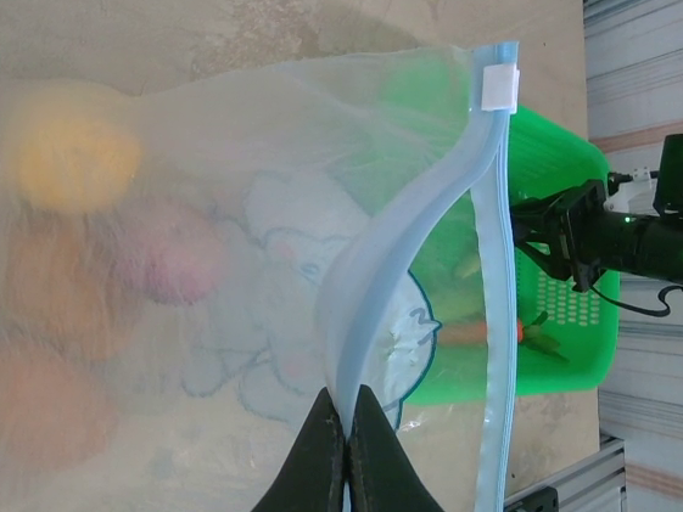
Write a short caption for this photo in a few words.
Robot gripper holding open a zip-top bag
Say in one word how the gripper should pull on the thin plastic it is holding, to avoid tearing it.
Gently
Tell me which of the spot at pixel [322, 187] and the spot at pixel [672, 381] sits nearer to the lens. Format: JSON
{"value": "spot at pixel [322, 187]"}
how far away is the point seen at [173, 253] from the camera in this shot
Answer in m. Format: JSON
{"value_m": 0.332}
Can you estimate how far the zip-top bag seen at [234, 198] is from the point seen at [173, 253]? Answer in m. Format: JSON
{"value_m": 0.061}
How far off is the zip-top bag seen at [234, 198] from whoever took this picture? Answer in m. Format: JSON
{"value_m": 0.357}
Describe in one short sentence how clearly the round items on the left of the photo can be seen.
They look hazy and soft because they are seen through cloudy plastic.
